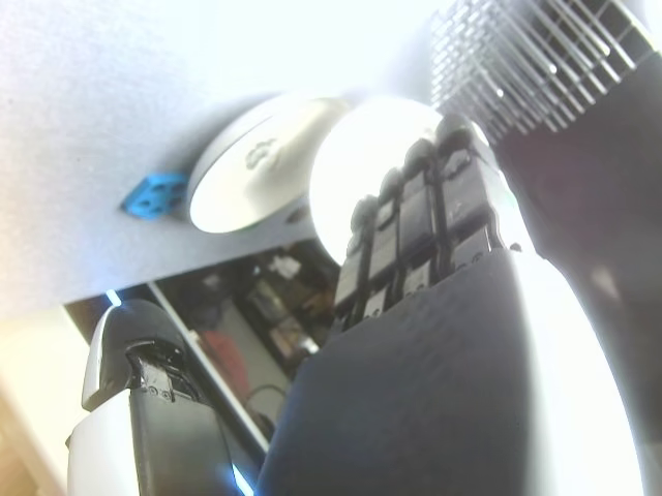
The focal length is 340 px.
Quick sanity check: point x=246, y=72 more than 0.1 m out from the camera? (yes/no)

yes

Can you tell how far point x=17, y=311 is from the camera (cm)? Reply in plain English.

Point x=17, y=311 appears at a camera distance of 28.1 cm.

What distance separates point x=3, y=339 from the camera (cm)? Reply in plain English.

Point x=3, y=339 lies at roughly 44.9 cm from the camera.

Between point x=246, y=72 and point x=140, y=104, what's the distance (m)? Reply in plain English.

Going straight from point x=246, y=72 to point x=140, y=104 covers 0.070 m.

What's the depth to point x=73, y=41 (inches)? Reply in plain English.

The distance between the lens and point x=73, y=41 is 5.6 in.

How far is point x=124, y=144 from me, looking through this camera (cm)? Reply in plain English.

The distance from the camera to point x=124, y=144 is 20.9 cm.

